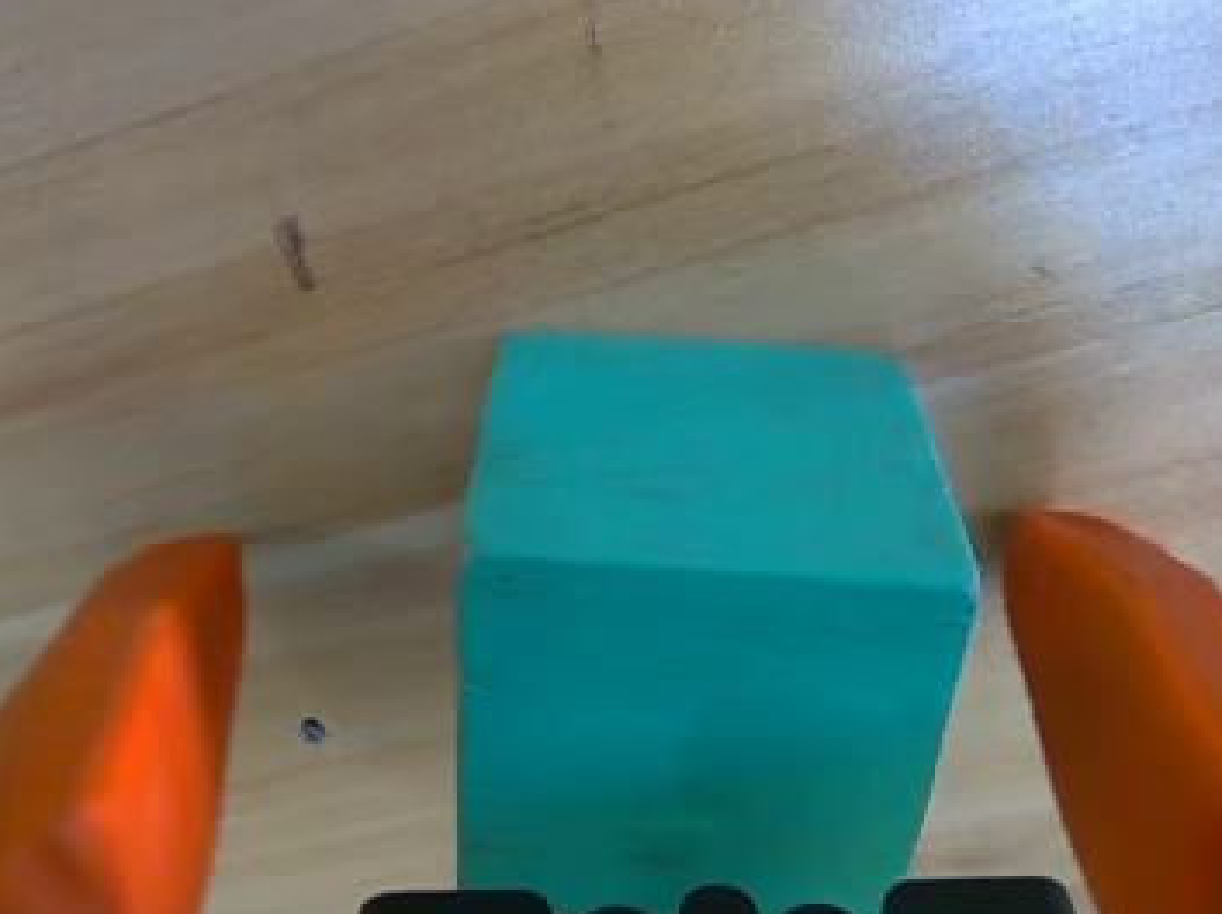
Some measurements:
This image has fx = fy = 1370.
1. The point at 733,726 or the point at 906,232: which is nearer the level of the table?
The point at 906,232.
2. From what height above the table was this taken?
12.6cm.
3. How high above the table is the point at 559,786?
4.3cm.
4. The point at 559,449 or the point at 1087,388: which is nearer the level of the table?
The point at 1087,388.
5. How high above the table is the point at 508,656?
4.3cm.
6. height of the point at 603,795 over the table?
4.3cm.
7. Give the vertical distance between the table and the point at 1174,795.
4.6cm.
